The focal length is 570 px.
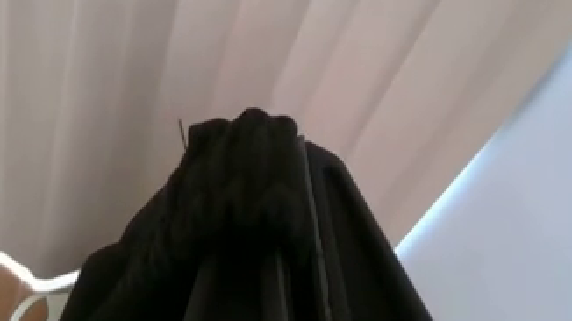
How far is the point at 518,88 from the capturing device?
0.984 m

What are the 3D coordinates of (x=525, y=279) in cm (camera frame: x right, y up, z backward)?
(37.9, -19.0, -92.9)

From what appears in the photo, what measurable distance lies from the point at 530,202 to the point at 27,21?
868mm

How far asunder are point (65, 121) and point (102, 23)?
0.711 feet

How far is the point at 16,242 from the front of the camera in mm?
1301

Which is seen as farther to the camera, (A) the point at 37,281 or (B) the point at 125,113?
(A) the point at 37,281

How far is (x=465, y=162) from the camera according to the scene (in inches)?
43.49

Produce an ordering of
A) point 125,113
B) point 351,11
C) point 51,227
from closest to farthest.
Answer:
point 351,11
point 125,113
point 51,227

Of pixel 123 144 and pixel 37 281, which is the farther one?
pixel 37 281

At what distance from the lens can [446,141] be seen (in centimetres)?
106.7

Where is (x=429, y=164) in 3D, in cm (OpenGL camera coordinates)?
(27.0, -0.7, -110.9)

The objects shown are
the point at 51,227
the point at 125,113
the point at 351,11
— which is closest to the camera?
the point at 351,11

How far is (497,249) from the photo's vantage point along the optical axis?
101.2 cm

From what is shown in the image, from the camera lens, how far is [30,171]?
1124mm

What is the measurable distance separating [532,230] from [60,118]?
81.9 centimetres

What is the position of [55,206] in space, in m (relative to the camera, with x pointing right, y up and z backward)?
(-0.480, -0.095, -1.161)

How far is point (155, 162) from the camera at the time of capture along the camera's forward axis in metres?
1.092

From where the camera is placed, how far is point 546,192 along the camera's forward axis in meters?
0.933

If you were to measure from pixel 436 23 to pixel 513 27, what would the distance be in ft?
0.392

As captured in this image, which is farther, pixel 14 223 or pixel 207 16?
pixel 14 223

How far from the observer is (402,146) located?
3.517ft

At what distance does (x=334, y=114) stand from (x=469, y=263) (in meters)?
0.374

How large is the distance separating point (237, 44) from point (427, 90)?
325 mm
